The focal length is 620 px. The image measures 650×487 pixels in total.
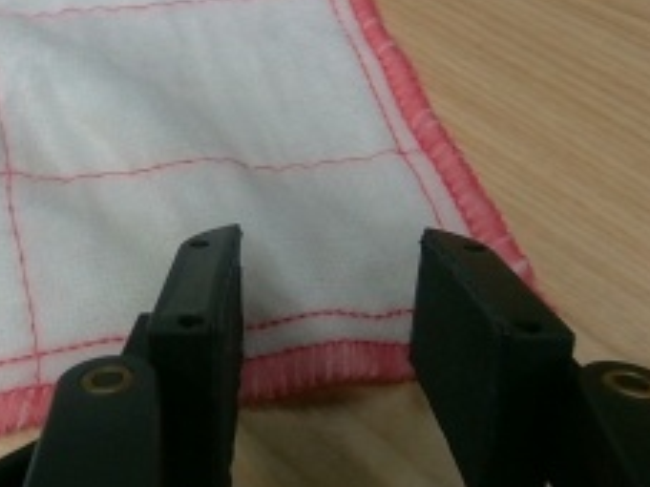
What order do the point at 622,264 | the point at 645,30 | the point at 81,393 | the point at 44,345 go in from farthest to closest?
the point at 645,30, the point at 622,264, the point at 44,345, the point at 81,393

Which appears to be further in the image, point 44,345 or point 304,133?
point 304,133

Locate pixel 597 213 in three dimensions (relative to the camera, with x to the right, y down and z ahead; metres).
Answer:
(0.055, -0.006, 0.132)

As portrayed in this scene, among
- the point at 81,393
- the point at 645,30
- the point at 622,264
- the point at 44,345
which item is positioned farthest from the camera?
the point at 645,30

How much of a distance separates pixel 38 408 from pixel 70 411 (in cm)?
3.6

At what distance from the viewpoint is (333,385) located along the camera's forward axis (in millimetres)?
109

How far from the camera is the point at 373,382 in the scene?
111 millimetres

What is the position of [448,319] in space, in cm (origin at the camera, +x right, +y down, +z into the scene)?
(1.6, 1.0, 8.4)

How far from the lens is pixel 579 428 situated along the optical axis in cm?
6.8

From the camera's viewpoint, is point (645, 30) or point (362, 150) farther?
point (645, 30)

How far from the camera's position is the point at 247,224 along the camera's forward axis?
115 millimetres

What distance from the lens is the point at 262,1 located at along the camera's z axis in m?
0.146

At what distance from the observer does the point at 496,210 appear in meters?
0.129

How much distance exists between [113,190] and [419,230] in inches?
2.32

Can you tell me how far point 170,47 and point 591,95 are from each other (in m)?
0.095

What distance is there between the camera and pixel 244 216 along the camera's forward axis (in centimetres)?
11.7

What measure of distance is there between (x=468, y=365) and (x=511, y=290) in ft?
0.035

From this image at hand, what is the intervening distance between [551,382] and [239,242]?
45mm

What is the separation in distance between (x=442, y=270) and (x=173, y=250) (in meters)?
0.043

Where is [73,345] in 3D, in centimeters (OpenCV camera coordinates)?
(-4.2, 1.7, 10.1)

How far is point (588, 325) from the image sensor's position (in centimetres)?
12.1

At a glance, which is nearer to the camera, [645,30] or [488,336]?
[488,336]

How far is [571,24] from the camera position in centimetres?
15.5
